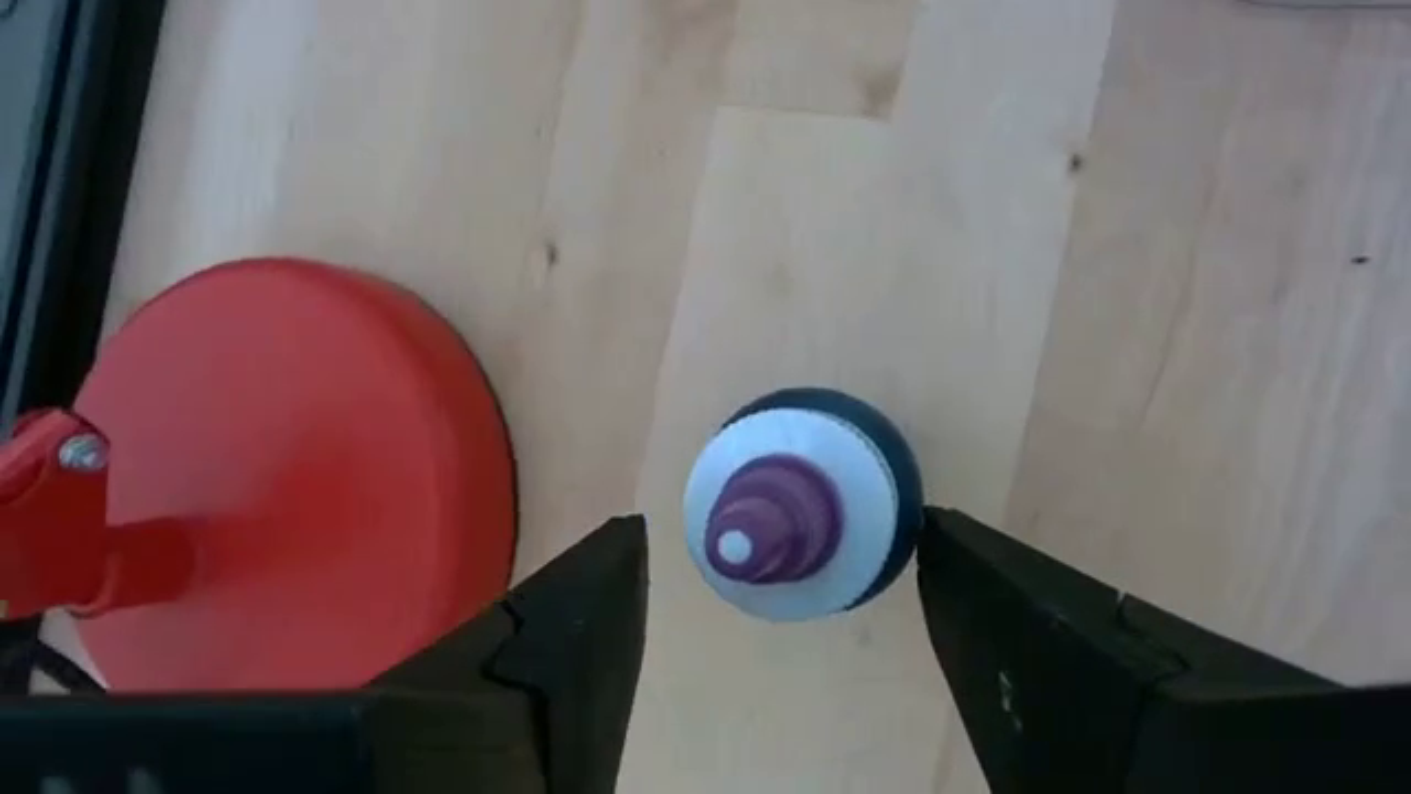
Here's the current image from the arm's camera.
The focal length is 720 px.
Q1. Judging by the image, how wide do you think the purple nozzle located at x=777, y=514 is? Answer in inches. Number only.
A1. 0.7

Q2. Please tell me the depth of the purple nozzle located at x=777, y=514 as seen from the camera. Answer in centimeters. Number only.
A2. 8.8

